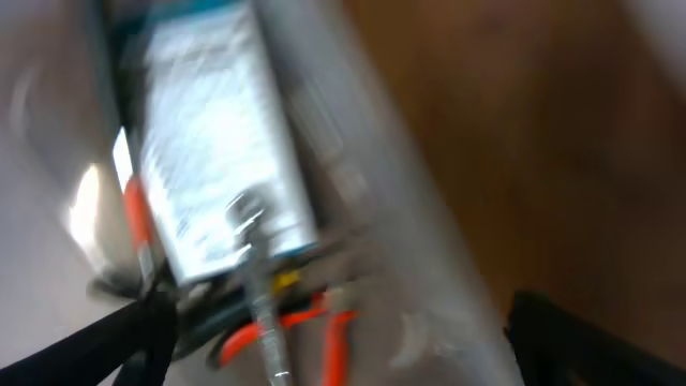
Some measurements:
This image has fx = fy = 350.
Range to the surface at (x=445, y=65), in mm?
=> 235
how far away is the surface at (x=445, y=65) from the surface at (x=40, y=212)
Report lengths in mm.
=> 278
Estimate how far the surface at (x=336, y=239) lies from the surface at (x=488, y=112) in the physical scene. Report lengths in mm.
=> 137
